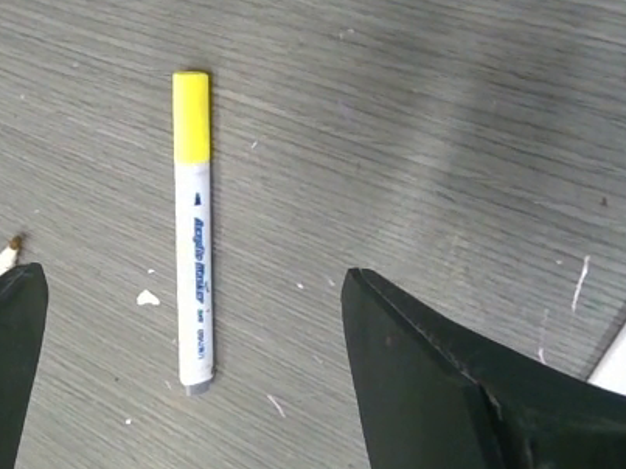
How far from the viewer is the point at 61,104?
0.250 m

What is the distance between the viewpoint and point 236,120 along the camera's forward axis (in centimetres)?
22.4

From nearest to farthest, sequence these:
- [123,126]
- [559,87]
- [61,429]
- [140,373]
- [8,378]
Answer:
[8,378]
[559,87]
[123,126]
[140,373]
[61,429]

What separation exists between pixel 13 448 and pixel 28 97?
0.577 ft

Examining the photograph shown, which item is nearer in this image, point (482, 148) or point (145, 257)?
point (482, 148)

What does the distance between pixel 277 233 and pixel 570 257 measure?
0.293ft

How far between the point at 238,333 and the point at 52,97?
0.117 meters

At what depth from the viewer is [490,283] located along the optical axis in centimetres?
21.1

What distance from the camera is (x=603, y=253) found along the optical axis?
0.197 m

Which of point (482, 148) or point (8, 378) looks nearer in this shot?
point (8, 378)

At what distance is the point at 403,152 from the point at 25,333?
4.86 inches

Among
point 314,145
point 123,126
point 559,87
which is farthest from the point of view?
point 123,126

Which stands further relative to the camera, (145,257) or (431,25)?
(145,257)

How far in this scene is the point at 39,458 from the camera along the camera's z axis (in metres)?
0.321

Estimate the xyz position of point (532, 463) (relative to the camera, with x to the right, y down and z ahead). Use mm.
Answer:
(21, 22, 71)

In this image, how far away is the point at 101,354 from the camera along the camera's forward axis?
283mm

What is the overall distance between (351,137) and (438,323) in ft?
0.362

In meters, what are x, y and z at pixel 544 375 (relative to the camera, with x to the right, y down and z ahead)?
(0.029, 0.018, 0.093)

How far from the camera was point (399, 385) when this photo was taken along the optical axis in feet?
0.368

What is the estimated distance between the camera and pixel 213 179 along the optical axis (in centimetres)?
23.5

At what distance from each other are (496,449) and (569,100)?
13.2 cm

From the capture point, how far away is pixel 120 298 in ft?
0.882

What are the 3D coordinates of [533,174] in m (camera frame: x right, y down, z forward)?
(0.060, -0.017, 0.196)
